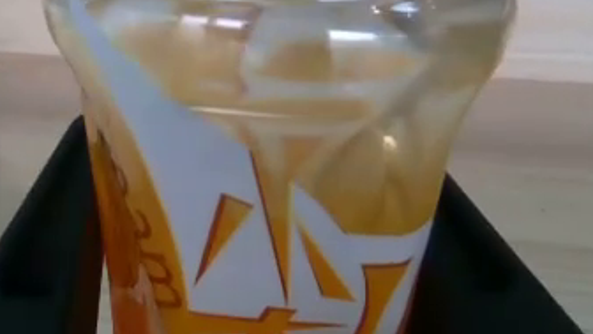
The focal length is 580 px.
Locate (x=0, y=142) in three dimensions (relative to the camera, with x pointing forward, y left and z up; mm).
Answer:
(342, 188, 15)

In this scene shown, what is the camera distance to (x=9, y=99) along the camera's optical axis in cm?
40.0

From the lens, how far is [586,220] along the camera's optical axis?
0.995 ft

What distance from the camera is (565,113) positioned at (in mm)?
401

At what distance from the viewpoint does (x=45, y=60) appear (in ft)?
1.548

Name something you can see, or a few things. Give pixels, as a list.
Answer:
- bottle (276, 214)

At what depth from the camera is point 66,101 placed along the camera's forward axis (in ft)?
1.308

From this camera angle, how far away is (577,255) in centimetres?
28.0

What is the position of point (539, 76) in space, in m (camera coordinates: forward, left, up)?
(0.455, -0.173, 0.066)

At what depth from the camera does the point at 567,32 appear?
1.445ft

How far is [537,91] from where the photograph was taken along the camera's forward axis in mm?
434
